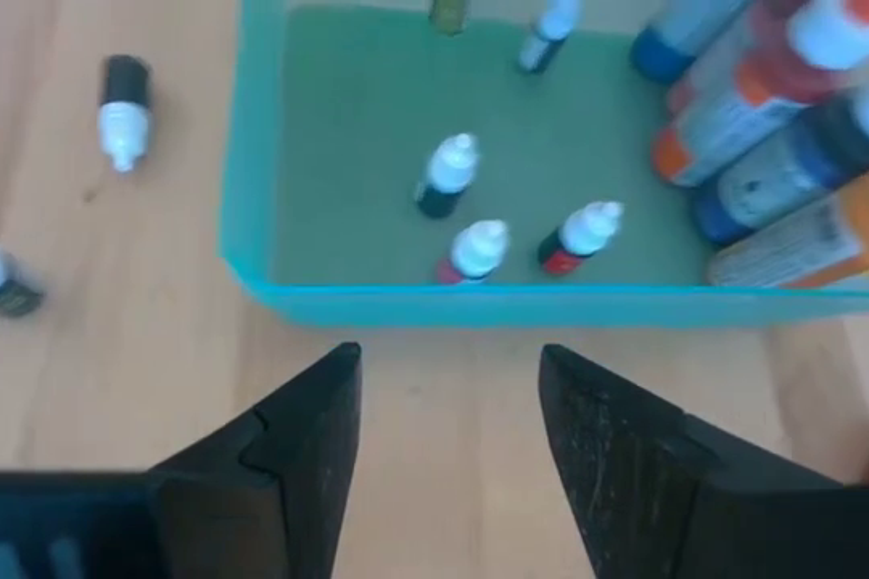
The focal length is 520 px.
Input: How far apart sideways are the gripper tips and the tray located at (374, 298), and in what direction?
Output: 0.019 metres to the left
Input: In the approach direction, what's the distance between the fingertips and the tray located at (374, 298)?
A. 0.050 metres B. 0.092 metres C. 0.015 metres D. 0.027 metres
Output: A
